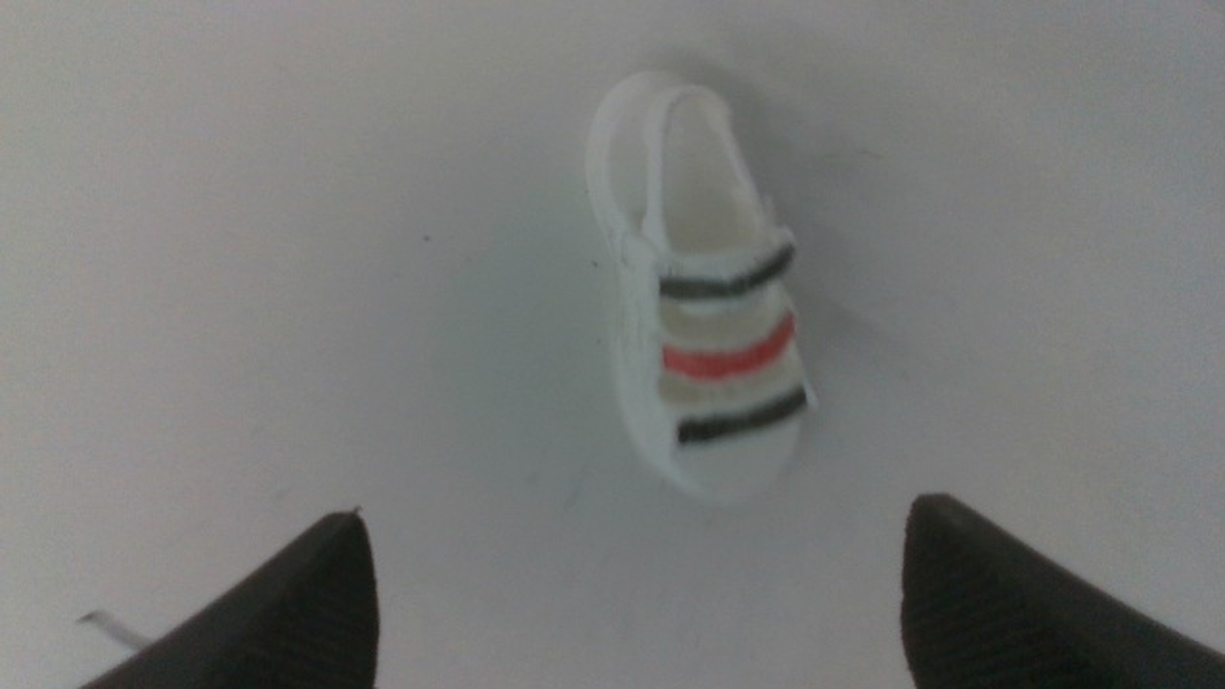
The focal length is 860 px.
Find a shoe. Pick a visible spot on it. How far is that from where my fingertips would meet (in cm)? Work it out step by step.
Where the fingertips would meet: at (649, 557), depth: about 11.9 cm
Shoe: at (716, 399), depth: about 24.5 cm
Ahead = object depth - fingertip depth = 24.5 - 11.9 = 12.6 cm
Right of the fingertips: about 2.3 cm
Down from the fingertips: about -1.4 cm
Total distance = sqrt(ahead^2 + right^2 + down^2) = sqrt(12.6^2 + 2.3^2 + (-1.4)^2) = 12.9 cm
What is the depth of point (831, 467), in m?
0.291
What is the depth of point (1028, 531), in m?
0.306
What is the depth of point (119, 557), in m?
0.252
